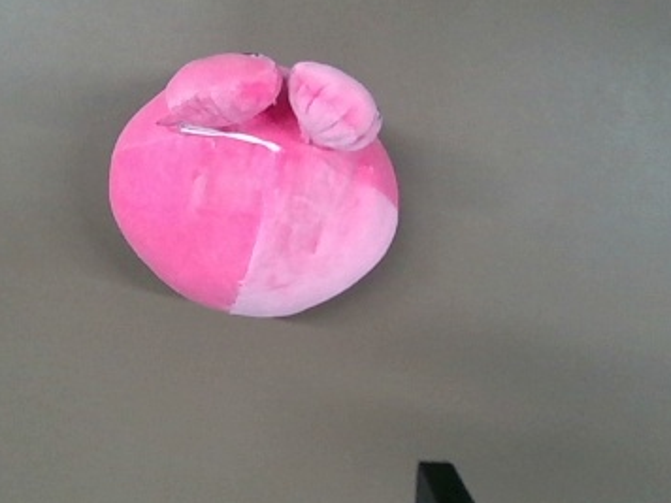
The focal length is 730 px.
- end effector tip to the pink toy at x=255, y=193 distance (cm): 25
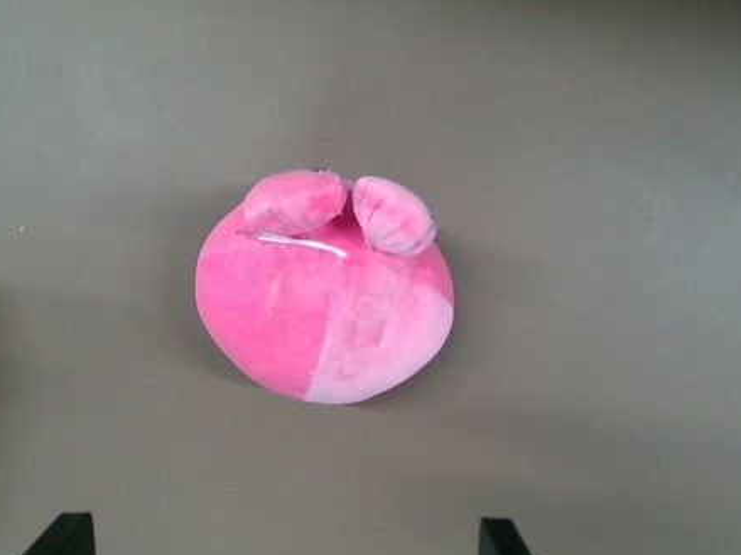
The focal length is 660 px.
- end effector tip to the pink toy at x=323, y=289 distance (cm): 25
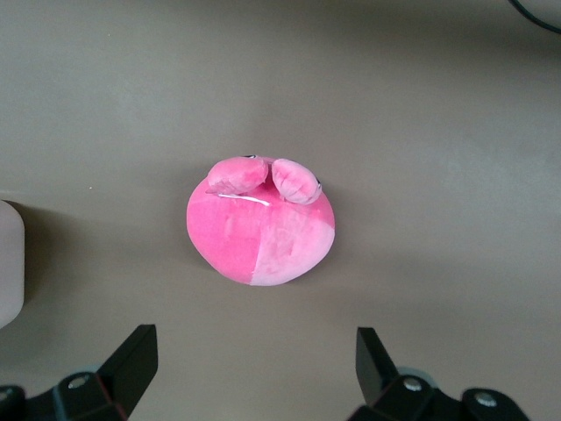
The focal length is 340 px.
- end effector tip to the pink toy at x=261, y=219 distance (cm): 20
